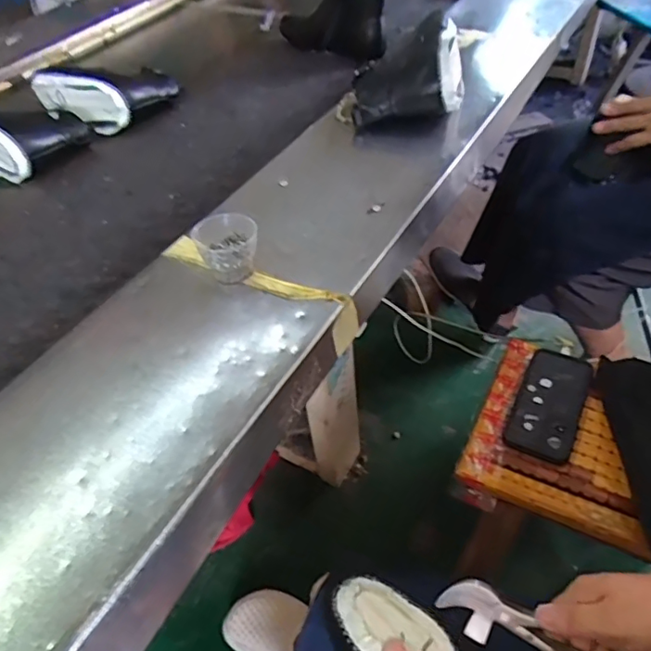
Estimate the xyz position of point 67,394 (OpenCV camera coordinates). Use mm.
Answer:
(-225, 60, 479)

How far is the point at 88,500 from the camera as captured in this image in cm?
42.0

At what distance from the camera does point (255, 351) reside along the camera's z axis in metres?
0.503

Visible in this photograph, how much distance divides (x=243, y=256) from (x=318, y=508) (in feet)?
2.448

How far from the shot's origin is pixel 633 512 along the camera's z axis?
0.611 meters

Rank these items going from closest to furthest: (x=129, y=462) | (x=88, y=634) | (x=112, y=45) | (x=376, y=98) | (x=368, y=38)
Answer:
(x=88, y=634), (x=129, y=462), (x=376, y=98), (x=368, y=38), (x=112, y=45)

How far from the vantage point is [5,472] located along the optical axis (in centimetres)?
43.6

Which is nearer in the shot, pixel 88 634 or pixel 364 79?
pixel 88 634

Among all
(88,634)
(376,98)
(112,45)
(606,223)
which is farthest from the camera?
(112,45)

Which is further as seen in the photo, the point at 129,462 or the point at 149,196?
the point at 149,196

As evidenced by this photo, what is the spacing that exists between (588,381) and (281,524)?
0.677m

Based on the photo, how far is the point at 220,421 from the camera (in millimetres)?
453

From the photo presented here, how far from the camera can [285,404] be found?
481mm

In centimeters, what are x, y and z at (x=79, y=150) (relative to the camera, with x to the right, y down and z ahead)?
(-39.4, -27.9, 87.8)

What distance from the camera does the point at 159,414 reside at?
0.463 m

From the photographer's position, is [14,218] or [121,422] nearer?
[121,422]

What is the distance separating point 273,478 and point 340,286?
68.6 centimetres

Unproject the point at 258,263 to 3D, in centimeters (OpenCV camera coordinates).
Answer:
(-7.3, -6.7, 59.6)

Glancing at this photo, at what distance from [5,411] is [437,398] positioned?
39.92 inches

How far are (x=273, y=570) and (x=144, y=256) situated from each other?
2.279 feet

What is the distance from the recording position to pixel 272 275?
570 millimetres

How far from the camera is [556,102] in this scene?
252.3 cm

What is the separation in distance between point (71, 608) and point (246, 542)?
2.494 feet
